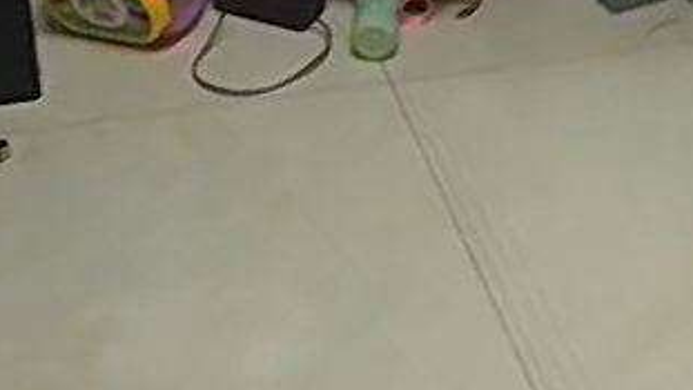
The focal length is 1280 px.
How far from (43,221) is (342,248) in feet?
1.362

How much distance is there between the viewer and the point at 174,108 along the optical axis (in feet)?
6.226

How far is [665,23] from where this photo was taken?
6.892 ft

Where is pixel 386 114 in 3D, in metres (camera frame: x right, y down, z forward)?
(0.057, -0.116, 1.886)

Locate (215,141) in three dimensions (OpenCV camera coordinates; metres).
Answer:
(-0.194, -0.079, 1.882)

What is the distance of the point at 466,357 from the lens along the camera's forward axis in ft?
4.950

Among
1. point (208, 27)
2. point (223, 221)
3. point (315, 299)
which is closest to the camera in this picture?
point (315, 299)

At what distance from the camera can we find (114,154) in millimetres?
1822

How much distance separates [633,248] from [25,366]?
2.568 feet

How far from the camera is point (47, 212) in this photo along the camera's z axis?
1.737 meters

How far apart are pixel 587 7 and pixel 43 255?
3.219 ft

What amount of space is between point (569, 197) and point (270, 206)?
0.403 m

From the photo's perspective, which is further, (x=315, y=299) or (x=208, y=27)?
(x=208, y=27)

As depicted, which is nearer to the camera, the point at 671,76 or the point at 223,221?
the point at 223,221

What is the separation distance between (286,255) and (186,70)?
1.267 feet

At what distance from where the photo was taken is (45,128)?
1.825 meters

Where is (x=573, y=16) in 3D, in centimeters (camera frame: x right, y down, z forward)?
(35.9, -28.4, 212.0)

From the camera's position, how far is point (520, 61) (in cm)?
202.5

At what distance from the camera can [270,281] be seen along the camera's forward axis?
1.634 m

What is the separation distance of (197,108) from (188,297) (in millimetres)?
339

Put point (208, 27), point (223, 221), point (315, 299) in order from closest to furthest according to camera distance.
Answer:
1. point (315, 299)
2. point (223, 221)
3. point (208, 27)

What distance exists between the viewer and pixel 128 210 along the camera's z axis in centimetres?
176.0

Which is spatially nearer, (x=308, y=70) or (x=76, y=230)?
(x=76, y=230)
